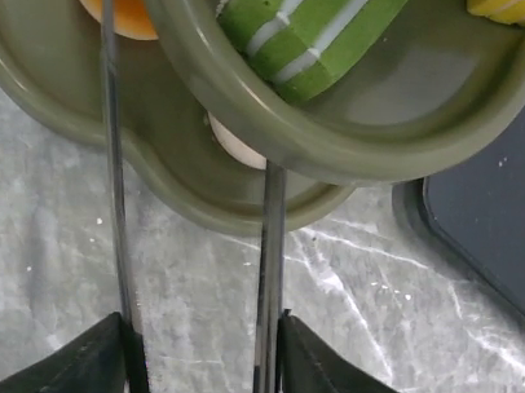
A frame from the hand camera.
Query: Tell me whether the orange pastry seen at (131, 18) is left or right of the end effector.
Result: left
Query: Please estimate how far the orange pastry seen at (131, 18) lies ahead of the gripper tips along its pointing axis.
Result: 0.156 metres
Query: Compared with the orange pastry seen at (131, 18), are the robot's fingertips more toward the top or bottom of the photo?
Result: bottom
